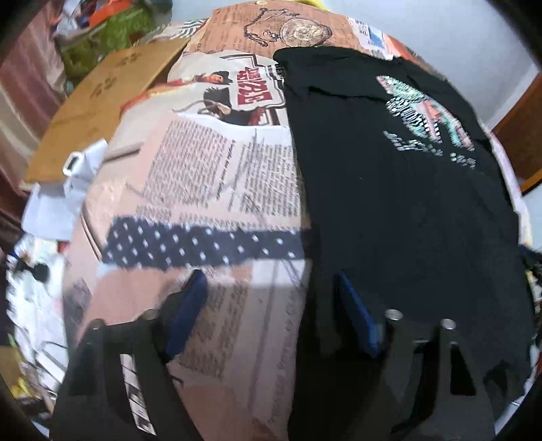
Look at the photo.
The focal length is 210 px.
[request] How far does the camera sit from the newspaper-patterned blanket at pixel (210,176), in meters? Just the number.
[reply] 0.159
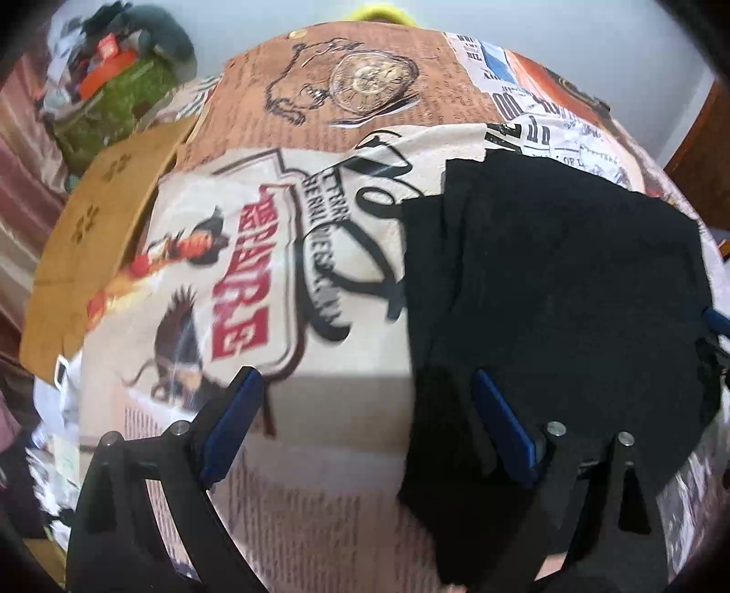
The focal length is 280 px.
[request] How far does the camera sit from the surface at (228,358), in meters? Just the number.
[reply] 0.136
